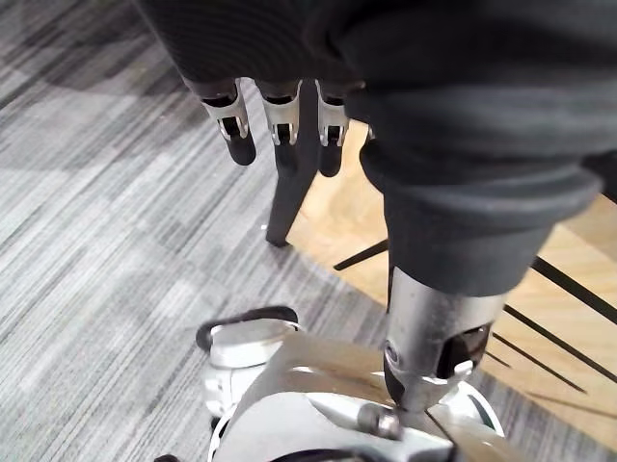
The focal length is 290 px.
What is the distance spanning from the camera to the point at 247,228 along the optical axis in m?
0.648

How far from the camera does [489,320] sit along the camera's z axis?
0.269 ft

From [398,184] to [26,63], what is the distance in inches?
39.43

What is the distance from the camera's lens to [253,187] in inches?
26.78

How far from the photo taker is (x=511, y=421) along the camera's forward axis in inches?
25.89

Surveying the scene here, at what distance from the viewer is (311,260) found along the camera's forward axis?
25.74 inches

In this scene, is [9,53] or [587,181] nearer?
[587,181]

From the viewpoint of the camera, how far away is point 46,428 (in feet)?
1.602

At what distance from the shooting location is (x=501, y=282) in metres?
0.072

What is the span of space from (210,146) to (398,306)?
27.52 inches

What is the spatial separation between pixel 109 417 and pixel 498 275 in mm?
673

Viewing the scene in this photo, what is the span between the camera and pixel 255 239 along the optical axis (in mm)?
645

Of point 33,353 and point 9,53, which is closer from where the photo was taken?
point 33,353

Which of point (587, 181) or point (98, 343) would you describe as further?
point (98, 343)

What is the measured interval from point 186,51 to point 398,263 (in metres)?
0.082

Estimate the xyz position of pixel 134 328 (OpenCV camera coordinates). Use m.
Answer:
(-0.344, 0.168, 0.551)

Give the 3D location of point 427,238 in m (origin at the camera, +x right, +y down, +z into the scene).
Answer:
(0.026, 0.000, 0.068)

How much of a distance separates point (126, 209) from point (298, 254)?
366 mm

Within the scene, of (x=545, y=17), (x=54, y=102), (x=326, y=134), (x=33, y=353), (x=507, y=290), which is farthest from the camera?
(x=54, y=102)

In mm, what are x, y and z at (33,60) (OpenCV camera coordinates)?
(-663, -420, 670)

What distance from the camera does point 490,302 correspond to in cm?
7.7

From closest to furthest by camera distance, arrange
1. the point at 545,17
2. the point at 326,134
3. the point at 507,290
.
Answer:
the point at 545,17, the point at 507,290, the point at 326,134

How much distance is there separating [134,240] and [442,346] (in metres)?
0.645
